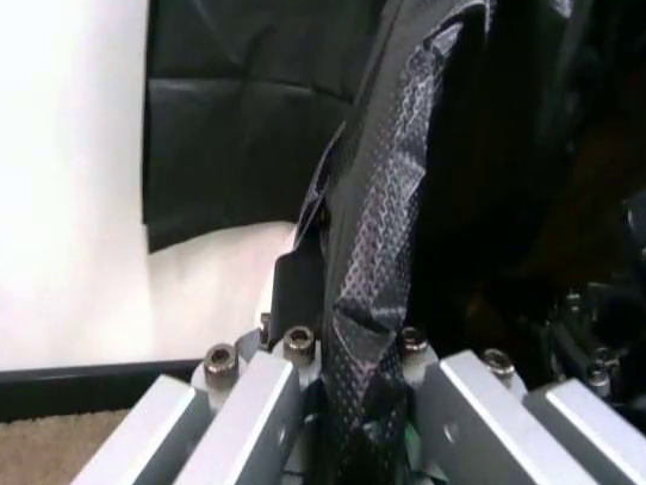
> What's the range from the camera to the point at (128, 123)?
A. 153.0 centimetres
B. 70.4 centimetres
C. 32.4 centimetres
C.
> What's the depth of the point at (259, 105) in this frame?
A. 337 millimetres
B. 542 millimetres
A.
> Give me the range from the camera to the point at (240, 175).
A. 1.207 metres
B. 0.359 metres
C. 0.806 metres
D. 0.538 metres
B.
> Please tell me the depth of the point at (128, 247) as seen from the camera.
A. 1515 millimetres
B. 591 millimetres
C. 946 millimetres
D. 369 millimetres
D.
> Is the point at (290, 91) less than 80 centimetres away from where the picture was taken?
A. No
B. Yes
B.
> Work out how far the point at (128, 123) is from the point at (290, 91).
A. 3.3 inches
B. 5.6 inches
B.
